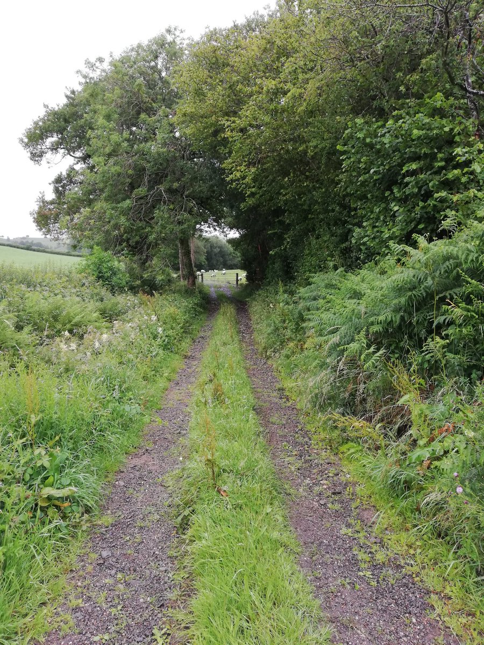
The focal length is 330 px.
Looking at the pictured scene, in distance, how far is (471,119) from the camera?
517 centimetres

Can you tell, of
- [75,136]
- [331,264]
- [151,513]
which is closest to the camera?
[151,513]

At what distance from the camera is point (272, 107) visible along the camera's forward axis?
349 inches

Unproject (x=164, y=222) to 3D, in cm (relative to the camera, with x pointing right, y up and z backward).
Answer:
(-353, 458, -1504)

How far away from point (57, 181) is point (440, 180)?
80.5ft

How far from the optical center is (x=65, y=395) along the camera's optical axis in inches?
158

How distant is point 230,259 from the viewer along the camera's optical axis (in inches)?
2554

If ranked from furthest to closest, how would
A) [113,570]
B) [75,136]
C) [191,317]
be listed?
[75,136]
[191,317]
[113,570]

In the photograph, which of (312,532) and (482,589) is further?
(312,532)

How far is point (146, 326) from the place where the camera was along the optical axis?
9.00 meters

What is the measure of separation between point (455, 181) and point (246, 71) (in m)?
8.03

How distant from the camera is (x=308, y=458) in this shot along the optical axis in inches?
166

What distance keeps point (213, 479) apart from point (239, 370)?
371cm

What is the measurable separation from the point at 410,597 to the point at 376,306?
126 inches

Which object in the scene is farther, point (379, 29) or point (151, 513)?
point (379, 29)

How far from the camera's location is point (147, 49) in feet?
53.0

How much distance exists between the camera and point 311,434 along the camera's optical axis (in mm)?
4836

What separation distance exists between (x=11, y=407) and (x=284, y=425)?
362cm

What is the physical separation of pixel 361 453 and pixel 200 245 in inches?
1470

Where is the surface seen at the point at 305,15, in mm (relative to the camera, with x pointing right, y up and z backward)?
(1659, 8055, -8641)

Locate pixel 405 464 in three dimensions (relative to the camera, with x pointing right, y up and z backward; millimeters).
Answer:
(1588, -1378, -3201)

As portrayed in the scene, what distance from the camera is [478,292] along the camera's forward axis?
11.3 feet
